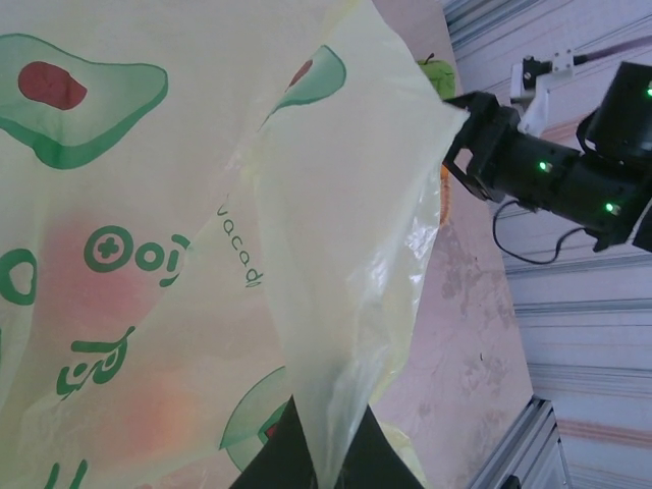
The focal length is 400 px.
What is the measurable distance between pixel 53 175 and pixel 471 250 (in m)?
0.548

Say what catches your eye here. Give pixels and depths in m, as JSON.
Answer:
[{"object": "bag", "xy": [336, 336], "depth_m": 0.095}]

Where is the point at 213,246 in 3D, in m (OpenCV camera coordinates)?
(-0.079, 0.003, 0.288)

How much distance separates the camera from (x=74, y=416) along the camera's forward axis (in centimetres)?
21.9

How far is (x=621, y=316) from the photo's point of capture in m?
0.635

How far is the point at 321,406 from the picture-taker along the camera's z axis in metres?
0.075

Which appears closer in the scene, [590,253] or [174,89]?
[174,89]

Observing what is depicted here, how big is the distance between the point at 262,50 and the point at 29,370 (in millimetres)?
325

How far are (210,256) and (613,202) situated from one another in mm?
307

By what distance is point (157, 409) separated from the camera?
0.246 meters

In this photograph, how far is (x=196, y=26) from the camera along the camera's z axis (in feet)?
1.111

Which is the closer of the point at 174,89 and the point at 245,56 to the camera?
the point at 174,89

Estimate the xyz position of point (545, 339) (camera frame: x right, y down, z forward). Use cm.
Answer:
(40.9, 17.9, 72.0)

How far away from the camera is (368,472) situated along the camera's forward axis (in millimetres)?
60

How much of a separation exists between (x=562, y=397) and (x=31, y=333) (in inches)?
32.22

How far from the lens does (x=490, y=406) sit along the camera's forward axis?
0.578 meters

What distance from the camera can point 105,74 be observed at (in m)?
0.274

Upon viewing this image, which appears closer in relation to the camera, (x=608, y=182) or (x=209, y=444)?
(x=209, y=444)
